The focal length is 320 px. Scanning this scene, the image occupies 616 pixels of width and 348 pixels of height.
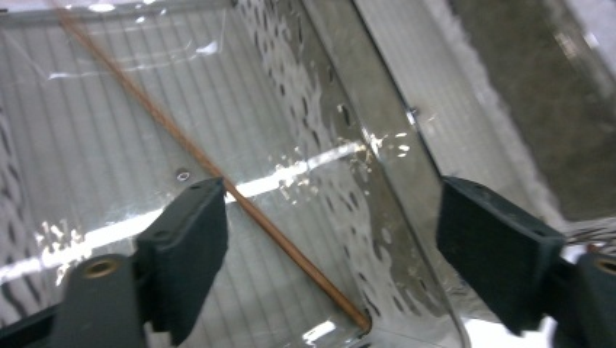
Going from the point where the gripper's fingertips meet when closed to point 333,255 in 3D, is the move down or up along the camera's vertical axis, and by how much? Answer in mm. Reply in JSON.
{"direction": "down", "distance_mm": 43}

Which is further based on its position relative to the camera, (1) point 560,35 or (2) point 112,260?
(1) point 560,35

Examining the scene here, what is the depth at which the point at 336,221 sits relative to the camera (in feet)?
0.63

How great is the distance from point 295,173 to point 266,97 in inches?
2.23

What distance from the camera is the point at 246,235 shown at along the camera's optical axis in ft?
0.60

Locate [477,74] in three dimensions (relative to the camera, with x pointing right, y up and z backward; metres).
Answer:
(0.152, 0.089, -0.280)

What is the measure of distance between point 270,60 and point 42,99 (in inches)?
5.21

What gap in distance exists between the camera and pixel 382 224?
0.493 feet

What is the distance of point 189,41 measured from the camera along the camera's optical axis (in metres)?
0.21

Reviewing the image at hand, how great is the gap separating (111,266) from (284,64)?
6.12 inches

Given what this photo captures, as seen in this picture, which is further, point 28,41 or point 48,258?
point 28,41

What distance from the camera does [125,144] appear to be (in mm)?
180

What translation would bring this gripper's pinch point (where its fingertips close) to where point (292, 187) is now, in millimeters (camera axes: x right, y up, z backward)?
(-19, -1, -87)

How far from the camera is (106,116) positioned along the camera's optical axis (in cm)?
18.2

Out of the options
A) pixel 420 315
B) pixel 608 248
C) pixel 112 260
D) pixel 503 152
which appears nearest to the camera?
pixel 112 260

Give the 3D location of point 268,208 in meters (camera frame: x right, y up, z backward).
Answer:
(-0.024, -0.021, -0.192)

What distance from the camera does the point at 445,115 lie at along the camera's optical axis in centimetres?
26.0

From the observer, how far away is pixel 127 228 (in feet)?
0.55

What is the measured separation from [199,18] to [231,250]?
0.535 feet

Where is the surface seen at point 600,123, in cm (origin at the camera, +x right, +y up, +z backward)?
(20.3, 3.5, -21.7)

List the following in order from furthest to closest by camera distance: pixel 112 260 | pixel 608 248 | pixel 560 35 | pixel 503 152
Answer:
1. pixel 503 152
2. pixel 560 35
3. pixel 608 248
4. pixel 112 260

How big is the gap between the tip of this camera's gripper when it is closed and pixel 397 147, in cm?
6.4

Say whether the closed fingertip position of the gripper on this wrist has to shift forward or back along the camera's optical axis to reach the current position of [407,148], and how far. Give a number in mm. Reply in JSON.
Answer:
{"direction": "forward", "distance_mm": 42}

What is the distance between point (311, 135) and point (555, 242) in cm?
13.6

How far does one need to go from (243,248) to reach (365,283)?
73mm

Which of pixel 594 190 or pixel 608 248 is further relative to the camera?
pixel 594 190

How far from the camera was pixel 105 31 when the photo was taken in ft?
0.65
